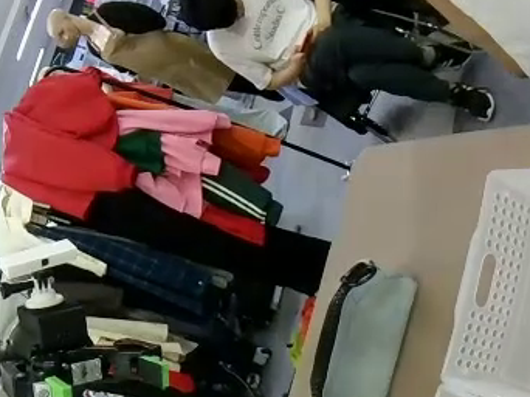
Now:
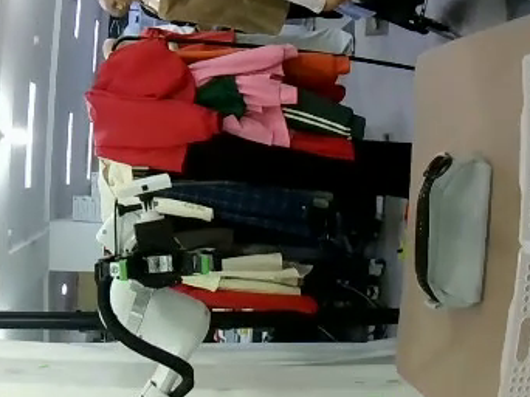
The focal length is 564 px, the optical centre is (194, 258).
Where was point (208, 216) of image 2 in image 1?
[100, 271]
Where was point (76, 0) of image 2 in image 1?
[28, 22]
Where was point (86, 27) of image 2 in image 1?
[30, 50]
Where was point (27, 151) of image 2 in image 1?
out of view
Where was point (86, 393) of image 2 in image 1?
out of view
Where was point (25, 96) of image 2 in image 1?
out of view
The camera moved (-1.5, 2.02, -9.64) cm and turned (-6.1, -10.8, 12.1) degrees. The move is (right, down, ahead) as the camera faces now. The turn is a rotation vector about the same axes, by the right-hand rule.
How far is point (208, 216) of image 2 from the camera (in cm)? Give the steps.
Match in image 1: (100, 271)
Lens distortion: small
Without the rotation = (100, 271) rotated by (6.1, 10.8, -12.1) degrees = (205, 219)
Disparity in x = 205 - 208 = -3 px, too small to triangulate
Estimated depth ≈ 186.2 cm
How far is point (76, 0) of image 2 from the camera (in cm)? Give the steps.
Match in image 1: (28, 22)
Lens distortion: too large to triangulate
Estimated depth ≈ 563.3 cm
